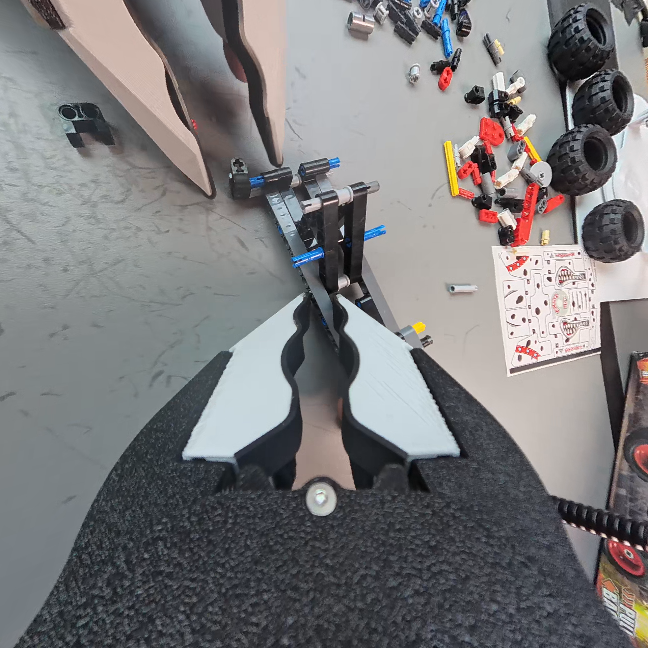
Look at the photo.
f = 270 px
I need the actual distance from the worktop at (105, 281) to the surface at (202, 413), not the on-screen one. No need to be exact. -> I get 10 centimeters.
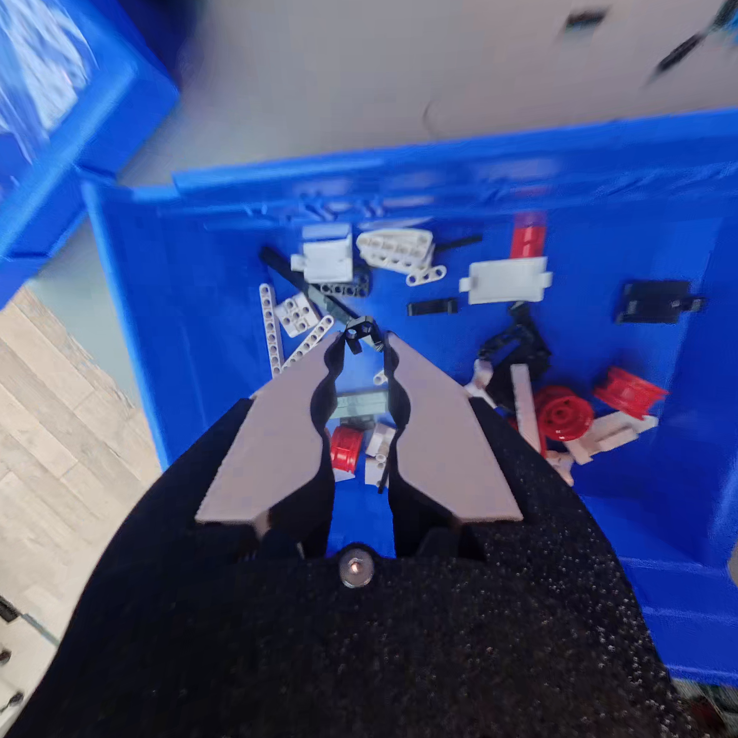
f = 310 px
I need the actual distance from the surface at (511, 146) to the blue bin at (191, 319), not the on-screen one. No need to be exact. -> I get 15 centimeters.
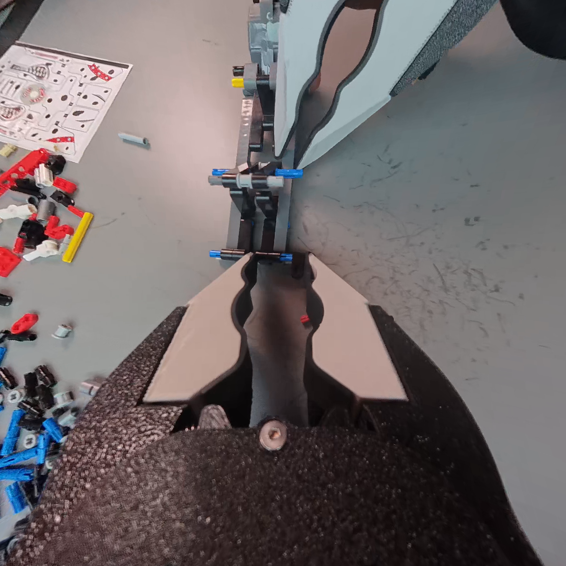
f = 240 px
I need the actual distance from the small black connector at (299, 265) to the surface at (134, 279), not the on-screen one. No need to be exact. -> I get 12 centimeters.
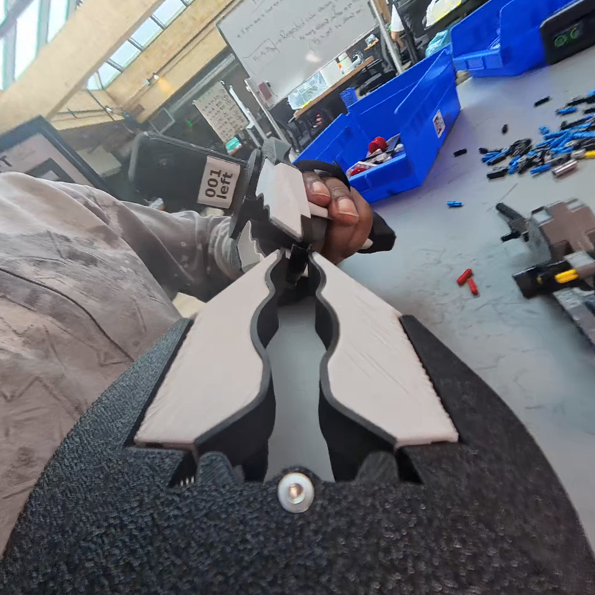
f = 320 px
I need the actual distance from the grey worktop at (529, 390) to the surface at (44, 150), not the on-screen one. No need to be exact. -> I get 91 centimeters.
